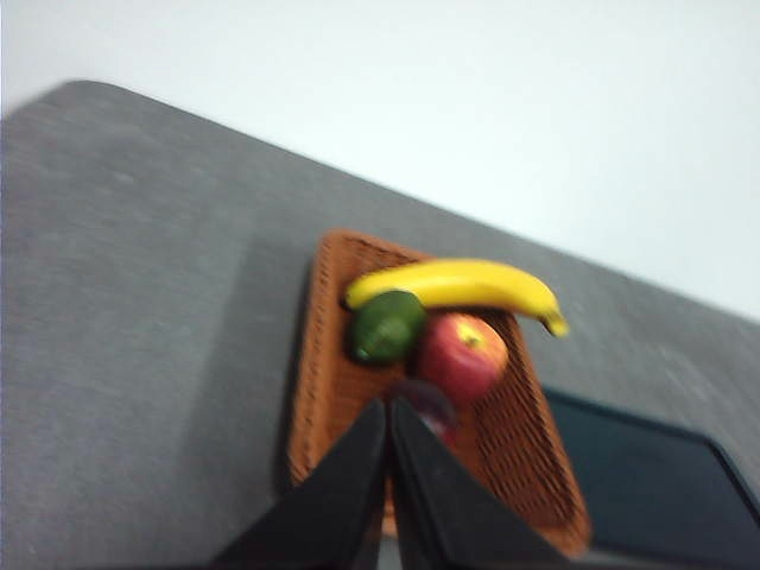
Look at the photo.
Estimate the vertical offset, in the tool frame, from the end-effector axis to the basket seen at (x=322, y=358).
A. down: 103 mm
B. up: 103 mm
A.
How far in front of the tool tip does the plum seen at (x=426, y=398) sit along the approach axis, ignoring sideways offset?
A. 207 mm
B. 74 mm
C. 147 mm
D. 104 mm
A.
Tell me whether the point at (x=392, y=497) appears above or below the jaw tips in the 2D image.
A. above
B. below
B.
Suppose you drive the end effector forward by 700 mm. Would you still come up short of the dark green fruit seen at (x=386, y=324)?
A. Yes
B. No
B.
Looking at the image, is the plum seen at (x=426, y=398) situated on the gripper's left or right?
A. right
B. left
A.
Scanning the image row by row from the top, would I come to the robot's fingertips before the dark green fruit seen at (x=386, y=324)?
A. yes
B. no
B.
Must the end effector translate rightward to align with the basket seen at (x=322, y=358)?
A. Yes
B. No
B.
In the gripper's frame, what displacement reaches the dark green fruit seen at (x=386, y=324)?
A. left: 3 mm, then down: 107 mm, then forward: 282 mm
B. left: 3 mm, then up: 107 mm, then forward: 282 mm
A.
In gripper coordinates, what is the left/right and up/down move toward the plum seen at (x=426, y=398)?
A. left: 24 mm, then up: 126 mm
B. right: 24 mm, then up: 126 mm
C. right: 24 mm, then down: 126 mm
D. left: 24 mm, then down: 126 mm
C.
